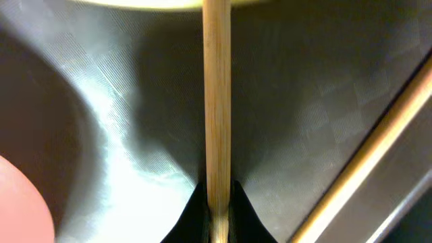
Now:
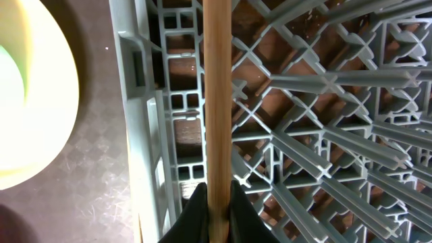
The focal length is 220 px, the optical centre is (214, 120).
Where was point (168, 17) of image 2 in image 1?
out of view
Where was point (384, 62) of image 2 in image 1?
out of view
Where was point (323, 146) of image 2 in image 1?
out of view
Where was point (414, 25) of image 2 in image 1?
out of view
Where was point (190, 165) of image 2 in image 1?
out of view
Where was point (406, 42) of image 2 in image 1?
out of view
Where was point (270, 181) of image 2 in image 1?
out of view
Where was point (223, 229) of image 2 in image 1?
moved
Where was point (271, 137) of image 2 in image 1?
out of view
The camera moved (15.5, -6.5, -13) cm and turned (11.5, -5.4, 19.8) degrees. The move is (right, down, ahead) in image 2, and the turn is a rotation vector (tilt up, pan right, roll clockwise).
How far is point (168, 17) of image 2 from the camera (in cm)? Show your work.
Match in image 1: out of view, so can't triangulate
Depth by eye ≈ 18.1 cm
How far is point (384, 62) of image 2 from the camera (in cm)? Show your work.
Match in image 1: out of view, so can't triangulate
Depth by eye ≈ 21.1 cm
